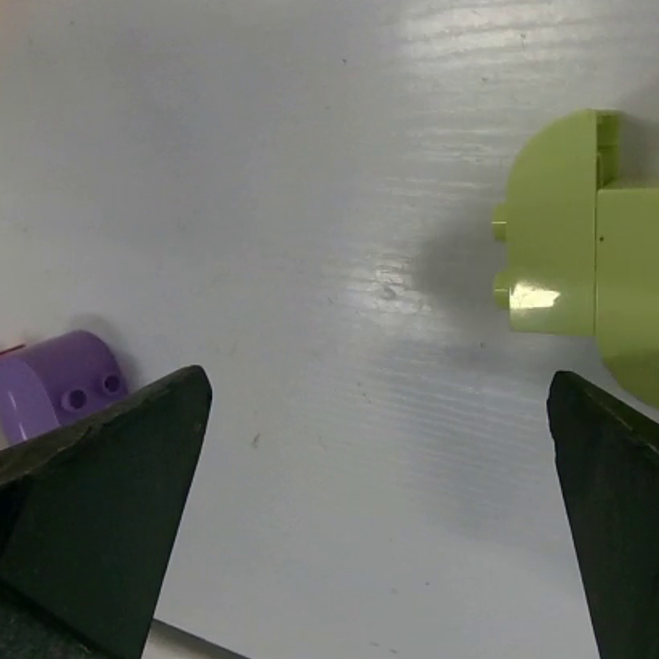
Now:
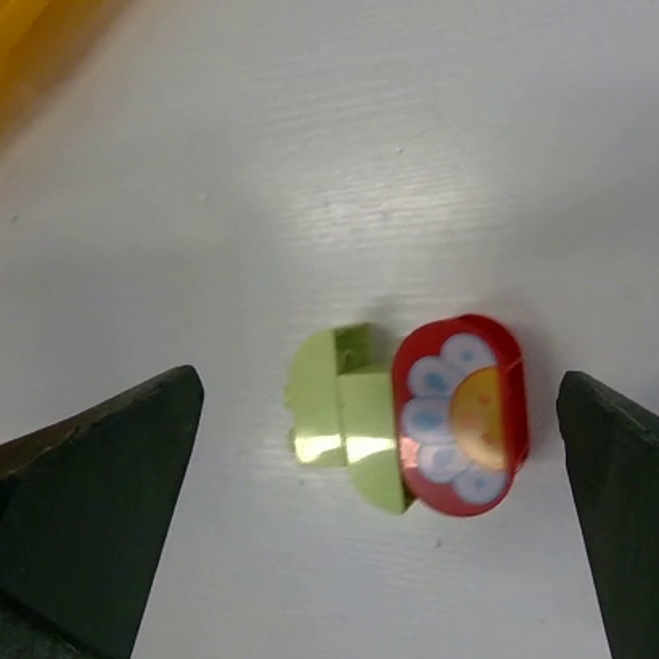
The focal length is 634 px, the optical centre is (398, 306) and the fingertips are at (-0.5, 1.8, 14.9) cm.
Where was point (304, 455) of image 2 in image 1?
[521, 316]
